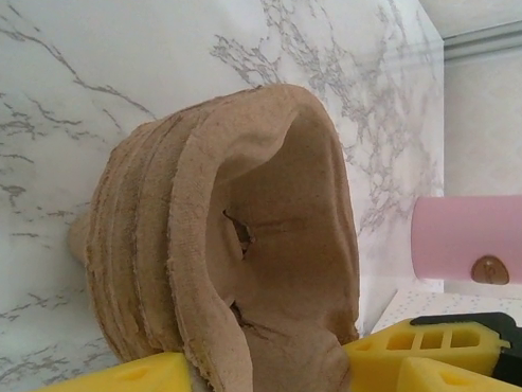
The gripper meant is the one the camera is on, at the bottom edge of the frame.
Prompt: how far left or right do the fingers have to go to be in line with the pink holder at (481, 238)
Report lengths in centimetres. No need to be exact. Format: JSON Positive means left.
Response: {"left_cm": -20}

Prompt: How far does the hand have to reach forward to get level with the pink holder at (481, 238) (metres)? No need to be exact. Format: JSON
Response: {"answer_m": 0.34}

